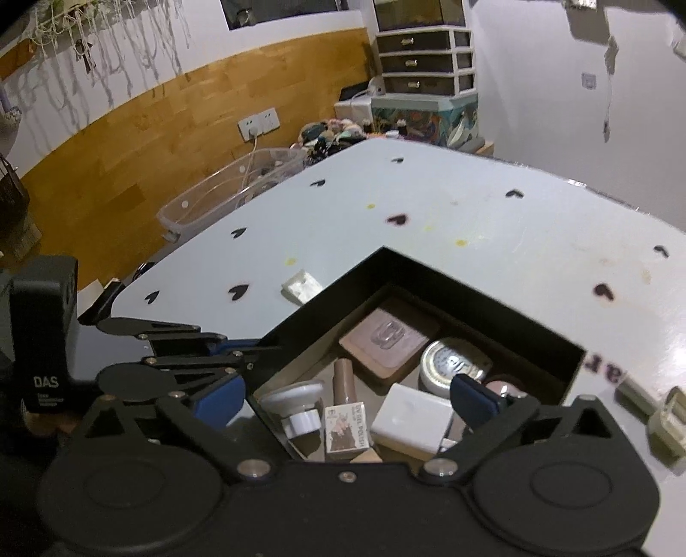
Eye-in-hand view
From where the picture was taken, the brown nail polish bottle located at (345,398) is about 24.4 cm away.
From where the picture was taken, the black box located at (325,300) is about 26.5 cm away.
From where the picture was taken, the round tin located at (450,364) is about 24.2 cm away.
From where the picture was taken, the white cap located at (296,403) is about 22.3 cm away.
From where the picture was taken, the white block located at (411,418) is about 20.8 cm away.
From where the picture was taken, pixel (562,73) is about 72.7 cm away.
